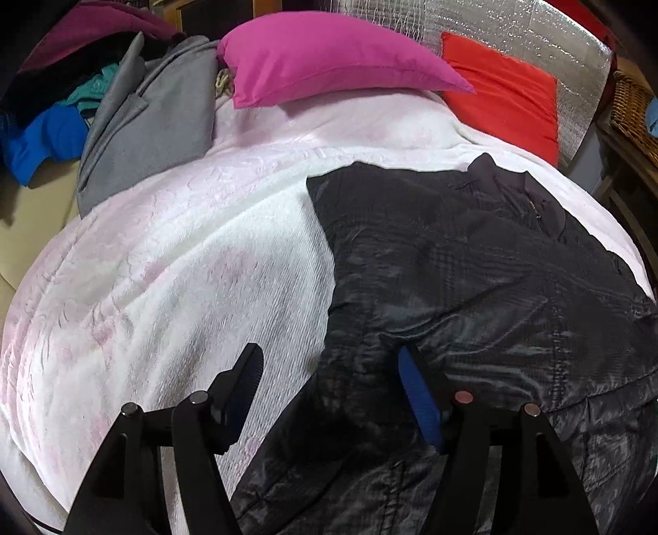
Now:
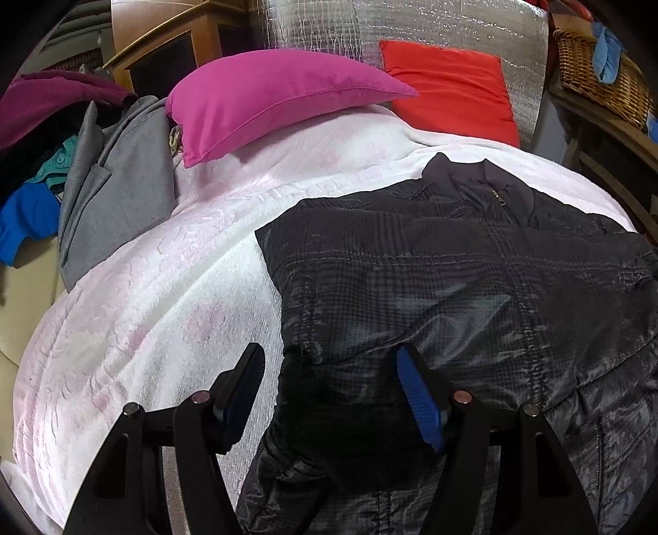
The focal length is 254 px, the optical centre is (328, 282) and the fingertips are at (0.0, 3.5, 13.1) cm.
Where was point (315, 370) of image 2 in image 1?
[370, 335]
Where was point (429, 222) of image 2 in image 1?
[482, 214]
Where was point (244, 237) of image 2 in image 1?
[284, 187]
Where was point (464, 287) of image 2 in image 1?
[511, 281]
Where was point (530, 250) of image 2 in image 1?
[562, 262]
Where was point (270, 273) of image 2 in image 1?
[323, 225]
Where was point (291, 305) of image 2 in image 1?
[354, 261]
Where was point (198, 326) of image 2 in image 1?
[225, 268]
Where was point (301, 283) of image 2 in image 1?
[367, 241]
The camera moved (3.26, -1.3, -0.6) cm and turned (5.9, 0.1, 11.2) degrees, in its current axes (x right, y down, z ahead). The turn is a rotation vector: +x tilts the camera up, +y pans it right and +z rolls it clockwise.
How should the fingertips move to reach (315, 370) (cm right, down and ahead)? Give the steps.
Match in image 1: (370, 335)
Lens distortion: small
Without the rotation = (370, 335) rotated by (-5.9, -0.1, -11.2) degrees = (383, 353)
Shift in x = 383 - 315 = 68 px
Pixels from centre = 383 - 328 = 55 px
Depth = (focal length * move right - pixels from centre * move ahead) / shift = (254 * 3.26 - 55 * (-0.6)) / 68 = (828.04 - (-33)) / 68 = 861.04 / 68 = 12.7 cm
Right of the camera ~ -0.7 cm
Down from the camera ~ 4.6 cm
Offset = (right, down, depth) - fingertips = (-0.7, 4.6, 12.7) - (0.0, 3.5, 13.1) = (-0.7, 1.1, -0.4) cm
Between the fingers? yes
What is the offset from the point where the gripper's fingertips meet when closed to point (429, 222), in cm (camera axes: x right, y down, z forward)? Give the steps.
Match in image 1: (482, 214)
Lens distortion: too large to triangulate
Depth ~ 17.8 cm
Right of the camera ~ 7.7 cm
Down from the camera ~ -4.6 cm
Offset = (right, down, depth) - fingertips = (7.7, -4.6, 17.8) - (0.0, 3.5, 13.1) = (7.7, -8.1, 4.7) cm
Between the fingers? no
